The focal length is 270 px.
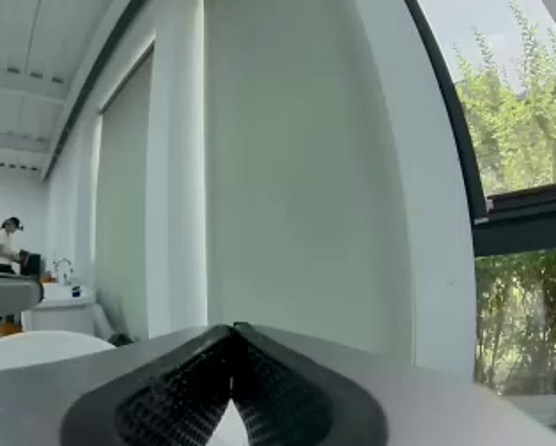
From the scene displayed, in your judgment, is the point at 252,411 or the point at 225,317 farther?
the point at 225,317

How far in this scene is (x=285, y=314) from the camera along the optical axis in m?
0.775

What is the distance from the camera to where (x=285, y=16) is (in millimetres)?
750

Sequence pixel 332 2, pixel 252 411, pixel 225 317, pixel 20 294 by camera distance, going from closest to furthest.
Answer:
pixel 252 411 → pixel 20 294 → pixel 332 2 → pixel 225 317

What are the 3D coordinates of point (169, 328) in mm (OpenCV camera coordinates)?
(-378, 389, 887)

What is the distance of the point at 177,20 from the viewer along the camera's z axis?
0.957m

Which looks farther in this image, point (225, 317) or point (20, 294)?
point (225, 317)

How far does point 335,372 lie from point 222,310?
3.039 ft

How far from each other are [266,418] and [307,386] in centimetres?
3.0

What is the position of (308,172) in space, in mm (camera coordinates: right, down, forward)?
(86, -136, 725)

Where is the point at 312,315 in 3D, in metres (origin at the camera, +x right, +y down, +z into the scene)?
(0.096, 0.250, 0.719)

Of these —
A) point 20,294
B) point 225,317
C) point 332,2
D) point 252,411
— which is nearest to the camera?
point 252,411

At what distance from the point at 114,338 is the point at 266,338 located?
163.1 centimetres

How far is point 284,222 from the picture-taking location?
780 mm

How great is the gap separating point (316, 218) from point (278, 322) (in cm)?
33.1

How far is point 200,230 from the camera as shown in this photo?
990mm

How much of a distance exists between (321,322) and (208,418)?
2.163 feet

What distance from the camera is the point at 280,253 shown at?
30.92 inches

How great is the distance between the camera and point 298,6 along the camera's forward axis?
0.720 metres

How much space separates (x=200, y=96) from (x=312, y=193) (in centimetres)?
67.9

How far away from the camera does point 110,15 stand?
1.237 m

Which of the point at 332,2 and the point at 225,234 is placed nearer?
the point at 332,2

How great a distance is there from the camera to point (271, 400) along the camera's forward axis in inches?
3.20
